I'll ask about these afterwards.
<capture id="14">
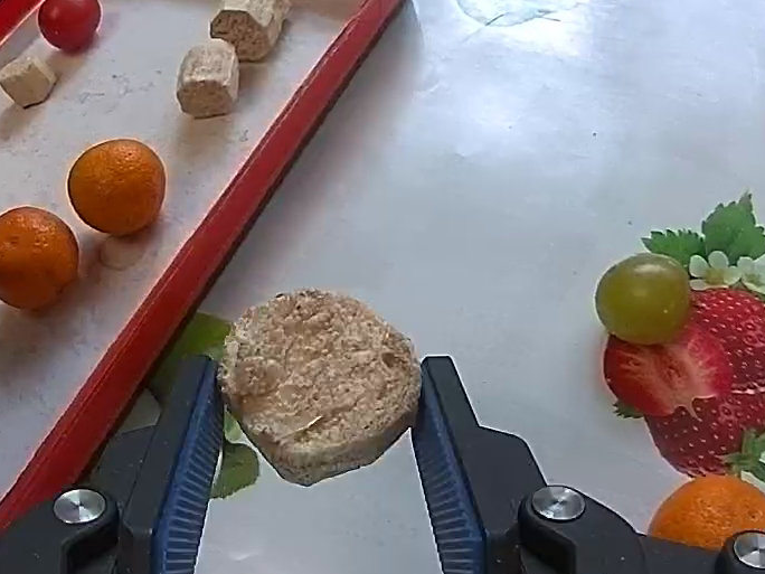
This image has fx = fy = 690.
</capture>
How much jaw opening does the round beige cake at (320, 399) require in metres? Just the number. 0.032
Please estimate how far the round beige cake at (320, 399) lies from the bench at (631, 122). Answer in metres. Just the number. 0.177
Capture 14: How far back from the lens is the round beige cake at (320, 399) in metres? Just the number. 0.109
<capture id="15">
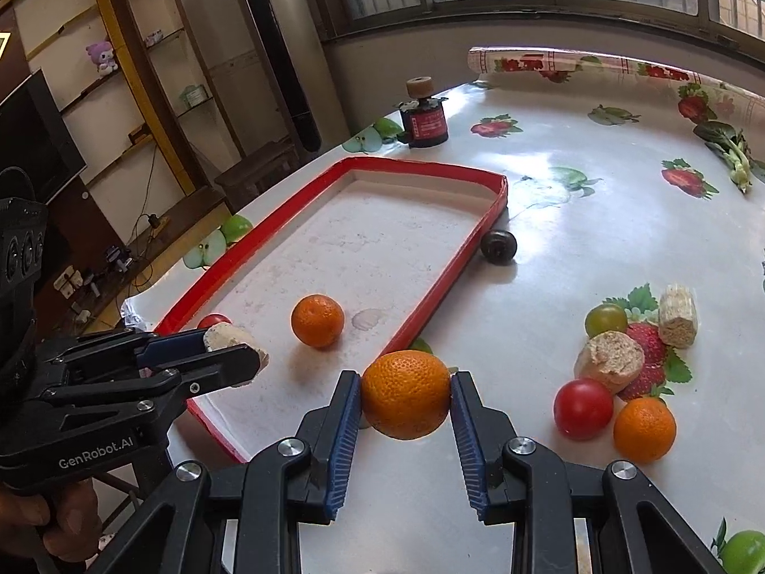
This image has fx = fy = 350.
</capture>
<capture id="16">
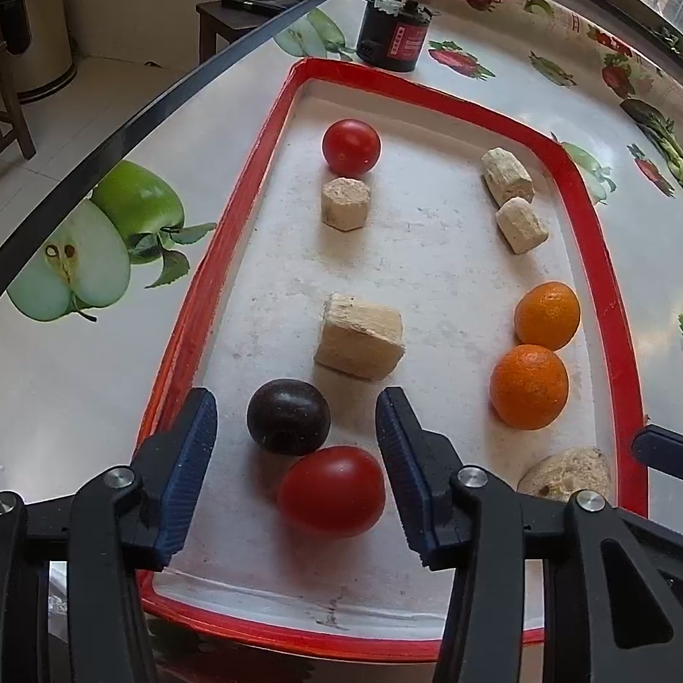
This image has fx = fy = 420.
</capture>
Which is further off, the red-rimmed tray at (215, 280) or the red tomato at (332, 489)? red-rimmed tray
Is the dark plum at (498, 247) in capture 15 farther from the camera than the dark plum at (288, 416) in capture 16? Yes
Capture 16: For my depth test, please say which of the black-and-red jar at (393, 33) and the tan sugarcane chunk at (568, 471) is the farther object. black-and-red jar
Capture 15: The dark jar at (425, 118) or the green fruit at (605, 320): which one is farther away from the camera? dark jar
